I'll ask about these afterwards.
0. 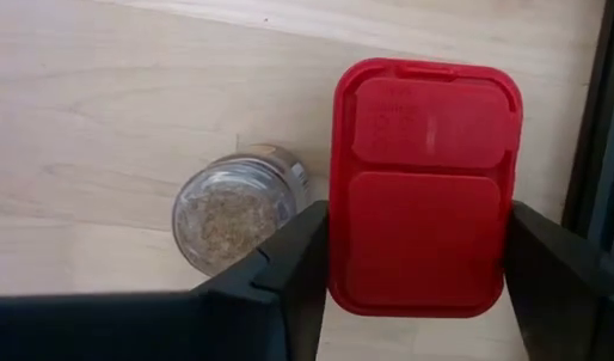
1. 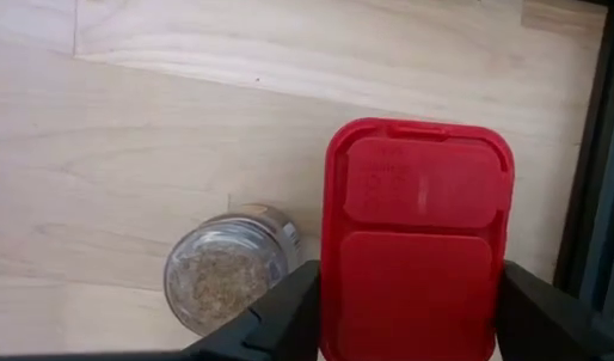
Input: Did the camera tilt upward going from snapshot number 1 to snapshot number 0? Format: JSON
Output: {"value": "no"}
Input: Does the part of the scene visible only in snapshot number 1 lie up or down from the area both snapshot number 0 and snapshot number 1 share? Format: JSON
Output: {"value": "up"}
